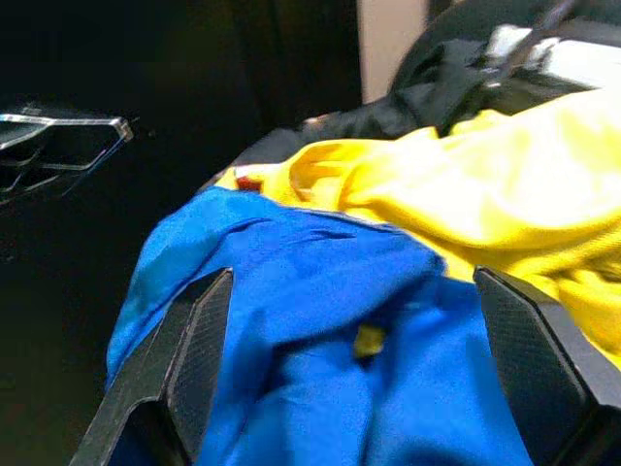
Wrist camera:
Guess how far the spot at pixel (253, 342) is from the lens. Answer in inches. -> The spot at pixel (253, 342) sits about 5.2 in away.
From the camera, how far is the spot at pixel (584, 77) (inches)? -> It's 10.2 in away.
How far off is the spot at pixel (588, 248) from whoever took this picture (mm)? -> 153 mm, roughly.
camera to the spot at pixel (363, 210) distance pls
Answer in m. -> 0.229 m from the camera.
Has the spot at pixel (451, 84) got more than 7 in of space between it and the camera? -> Yep
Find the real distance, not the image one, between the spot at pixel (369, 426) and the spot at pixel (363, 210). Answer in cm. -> Roughly 13.1 cm.
